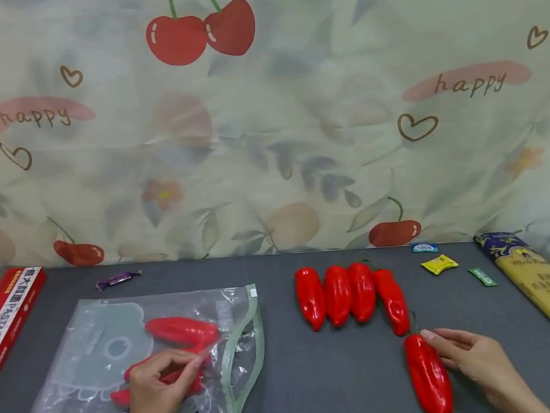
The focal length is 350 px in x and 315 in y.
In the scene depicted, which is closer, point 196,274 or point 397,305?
point 397,305

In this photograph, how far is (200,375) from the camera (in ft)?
1.413

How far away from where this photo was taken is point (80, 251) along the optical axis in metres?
0.642

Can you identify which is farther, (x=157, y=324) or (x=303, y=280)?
(x=303, y=280)

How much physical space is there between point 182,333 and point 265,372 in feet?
0.456

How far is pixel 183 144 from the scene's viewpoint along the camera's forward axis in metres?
0.539

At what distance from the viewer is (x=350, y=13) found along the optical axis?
491 mm

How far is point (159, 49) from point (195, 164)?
19.3 centimetres

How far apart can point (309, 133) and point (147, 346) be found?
0.456m

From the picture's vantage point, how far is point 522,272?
70.3 cm

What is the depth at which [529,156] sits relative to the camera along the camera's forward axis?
708 mm

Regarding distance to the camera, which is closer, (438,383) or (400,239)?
(438,383)

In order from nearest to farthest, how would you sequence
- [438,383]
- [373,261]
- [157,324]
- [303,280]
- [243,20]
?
[243,20], [438,383], [157,324], [303,280], [373,261]

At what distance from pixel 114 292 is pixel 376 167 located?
533mm

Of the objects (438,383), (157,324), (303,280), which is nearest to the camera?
(438,383)

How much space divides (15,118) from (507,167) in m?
0.811

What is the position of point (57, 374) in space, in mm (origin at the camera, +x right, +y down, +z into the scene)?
(-320, 277, 461)

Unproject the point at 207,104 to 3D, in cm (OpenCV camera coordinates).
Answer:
(-9.9, -16.7, 51.3)

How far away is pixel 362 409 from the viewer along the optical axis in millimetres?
481

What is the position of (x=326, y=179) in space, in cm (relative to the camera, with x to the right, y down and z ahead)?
(8.7, -5.2, 64.5)

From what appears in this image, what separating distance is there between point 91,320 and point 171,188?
28.7 centimetres

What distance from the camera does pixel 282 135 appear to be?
57.1 centimetres

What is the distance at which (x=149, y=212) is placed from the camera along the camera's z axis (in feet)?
2.001
